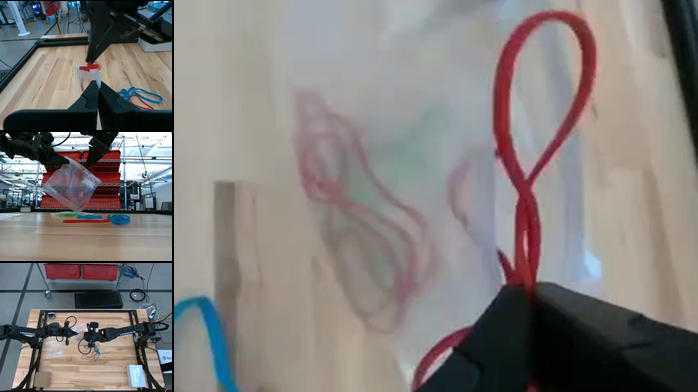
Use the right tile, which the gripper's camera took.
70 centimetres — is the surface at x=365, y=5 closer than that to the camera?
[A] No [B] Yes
B
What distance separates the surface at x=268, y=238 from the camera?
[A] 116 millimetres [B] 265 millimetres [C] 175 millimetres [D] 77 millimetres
B
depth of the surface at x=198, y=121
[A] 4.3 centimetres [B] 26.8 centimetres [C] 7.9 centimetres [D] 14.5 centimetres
B
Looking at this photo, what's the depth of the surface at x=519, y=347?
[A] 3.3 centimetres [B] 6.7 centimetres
B
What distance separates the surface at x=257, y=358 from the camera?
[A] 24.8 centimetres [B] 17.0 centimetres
A
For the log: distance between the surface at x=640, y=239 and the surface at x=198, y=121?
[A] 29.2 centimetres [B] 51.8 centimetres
A
